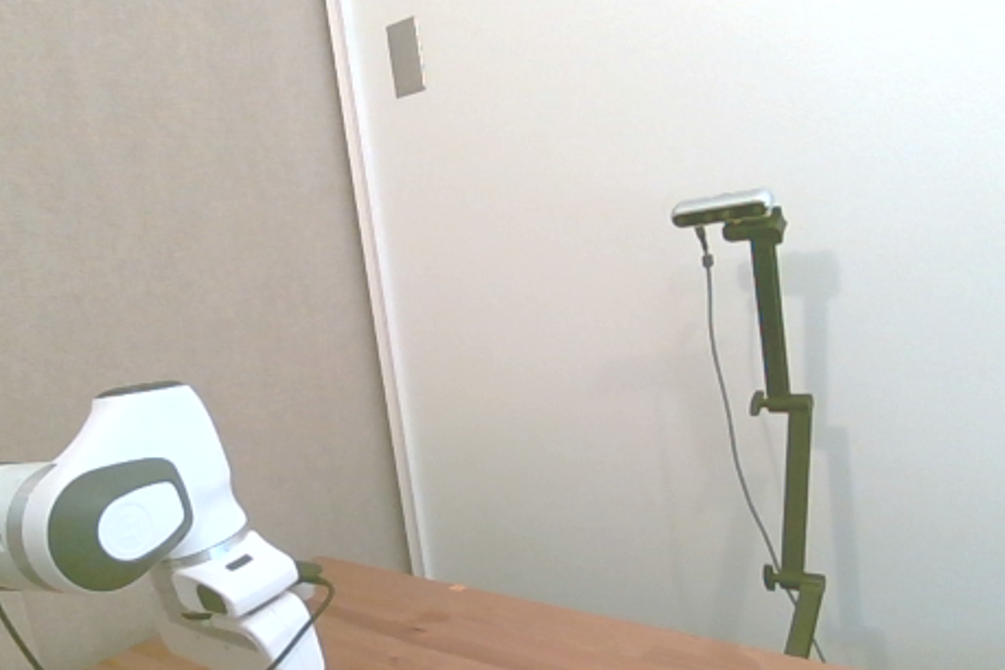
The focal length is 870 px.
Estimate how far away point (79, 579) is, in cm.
57.9
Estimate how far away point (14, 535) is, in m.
0.586
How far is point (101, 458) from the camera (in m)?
0.602
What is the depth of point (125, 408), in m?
0.629
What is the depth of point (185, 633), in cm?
75.9
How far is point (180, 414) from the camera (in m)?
0.649
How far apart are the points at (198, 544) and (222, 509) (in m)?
0.033
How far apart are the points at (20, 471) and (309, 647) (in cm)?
24.6
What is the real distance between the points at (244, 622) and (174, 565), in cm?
7.3
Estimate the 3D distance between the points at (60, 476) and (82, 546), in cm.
5.2
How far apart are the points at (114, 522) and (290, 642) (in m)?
0.160
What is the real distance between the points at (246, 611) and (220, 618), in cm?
3.6
